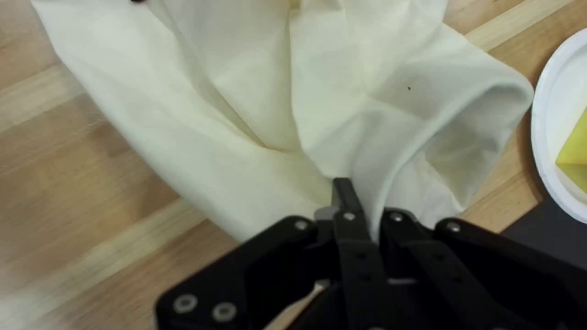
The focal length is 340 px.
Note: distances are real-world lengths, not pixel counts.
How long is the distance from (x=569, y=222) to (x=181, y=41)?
1.499 feet

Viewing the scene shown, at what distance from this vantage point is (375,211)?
13.5 cm

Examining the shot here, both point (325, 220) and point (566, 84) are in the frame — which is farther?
point (566, 84)

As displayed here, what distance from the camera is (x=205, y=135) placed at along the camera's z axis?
0.249m

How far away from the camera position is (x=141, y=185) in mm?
272

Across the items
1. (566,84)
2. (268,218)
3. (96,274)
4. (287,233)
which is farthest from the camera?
(566,84)

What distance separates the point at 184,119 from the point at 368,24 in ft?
0.497

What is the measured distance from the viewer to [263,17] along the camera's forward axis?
0.255 m

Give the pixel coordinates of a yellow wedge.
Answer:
(576, 148)

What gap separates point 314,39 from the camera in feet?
0.773

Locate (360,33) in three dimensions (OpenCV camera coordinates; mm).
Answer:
(48, -96, 243)

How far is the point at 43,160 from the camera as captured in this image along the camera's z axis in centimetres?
25.3

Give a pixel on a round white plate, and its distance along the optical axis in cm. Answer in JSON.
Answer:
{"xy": [551, 110], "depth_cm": 37.5}

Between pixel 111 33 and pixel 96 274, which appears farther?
pixel 96 274

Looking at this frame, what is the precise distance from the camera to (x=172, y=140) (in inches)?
9.55

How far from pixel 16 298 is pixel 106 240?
0.242 ft

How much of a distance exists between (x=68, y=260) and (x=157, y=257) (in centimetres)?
6.5

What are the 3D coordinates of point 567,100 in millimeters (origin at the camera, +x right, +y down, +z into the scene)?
(308, -74, 380)

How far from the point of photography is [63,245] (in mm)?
260
